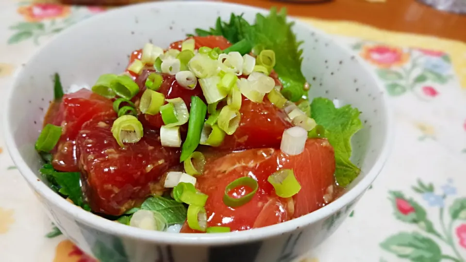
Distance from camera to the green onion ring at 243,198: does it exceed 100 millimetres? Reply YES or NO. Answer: YES.
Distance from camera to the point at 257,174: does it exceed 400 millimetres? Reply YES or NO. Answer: NO.
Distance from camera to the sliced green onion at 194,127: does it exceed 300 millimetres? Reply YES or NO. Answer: NO.
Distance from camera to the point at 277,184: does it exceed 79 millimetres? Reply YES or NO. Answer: YES.
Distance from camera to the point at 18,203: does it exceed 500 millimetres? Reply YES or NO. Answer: NO.
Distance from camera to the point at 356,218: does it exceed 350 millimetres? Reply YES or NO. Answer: NO.
